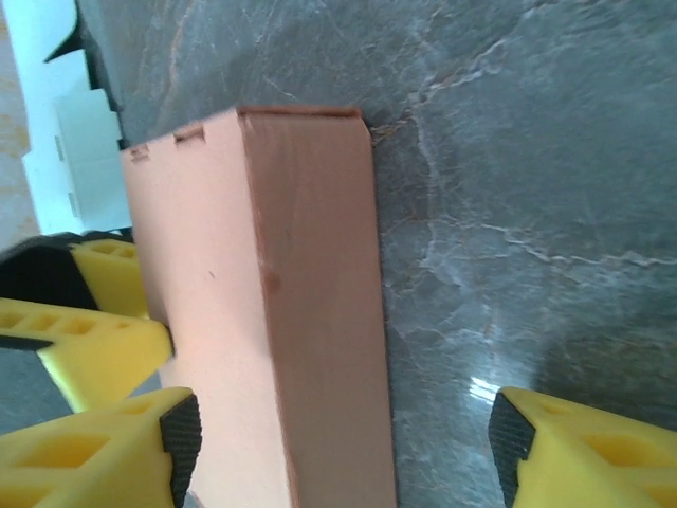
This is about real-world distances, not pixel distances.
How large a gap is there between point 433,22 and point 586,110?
0.042 meters

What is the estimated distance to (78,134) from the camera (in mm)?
288

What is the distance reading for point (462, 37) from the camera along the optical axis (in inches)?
3.63

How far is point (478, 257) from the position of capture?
100 mm

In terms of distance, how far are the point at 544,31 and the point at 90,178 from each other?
30.3cm

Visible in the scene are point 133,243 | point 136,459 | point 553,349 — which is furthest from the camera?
point 133,243

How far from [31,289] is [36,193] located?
0.329m

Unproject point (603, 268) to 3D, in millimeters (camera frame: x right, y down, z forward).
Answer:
(51, 3, 80)

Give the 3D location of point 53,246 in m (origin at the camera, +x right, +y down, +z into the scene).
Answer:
(-0.134, -0.002, 0.190)

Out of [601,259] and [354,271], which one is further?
[354,271]

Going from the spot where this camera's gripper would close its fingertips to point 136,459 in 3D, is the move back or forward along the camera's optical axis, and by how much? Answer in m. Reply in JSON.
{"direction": "back", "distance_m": 0.026}

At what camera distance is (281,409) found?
10.5 centimetres

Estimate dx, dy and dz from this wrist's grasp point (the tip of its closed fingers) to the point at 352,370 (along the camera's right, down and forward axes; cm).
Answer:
(0.3, 0.0, 2.7)

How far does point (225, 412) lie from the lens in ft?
0.436

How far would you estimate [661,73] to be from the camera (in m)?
0.068

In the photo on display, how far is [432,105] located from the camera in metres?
0.101

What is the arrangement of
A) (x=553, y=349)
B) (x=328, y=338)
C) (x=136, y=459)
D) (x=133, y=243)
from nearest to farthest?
(x=136, y=459) → (x=553, y=349) → (x=328, y=338) → (x=133, y=243)

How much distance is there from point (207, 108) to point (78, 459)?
0.509 feet

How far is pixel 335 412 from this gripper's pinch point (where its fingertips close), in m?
0.026

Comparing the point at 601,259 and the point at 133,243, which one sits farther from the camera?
the point at 133,243

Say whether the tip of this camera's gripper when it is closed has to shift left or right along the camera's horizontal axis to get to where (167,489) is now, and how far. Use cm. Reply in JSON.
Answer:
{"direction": "left", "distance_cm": 3.4}

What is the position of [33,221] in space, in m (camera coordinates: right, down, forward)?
(-0.448, -0.042, 0.593)

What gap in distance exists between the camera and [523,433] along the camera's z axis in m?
0.077

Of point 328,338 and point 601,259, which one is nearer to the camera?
point 601,259

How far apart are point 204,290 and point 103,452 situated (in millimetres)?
65

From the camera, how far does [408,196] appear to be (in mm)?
112
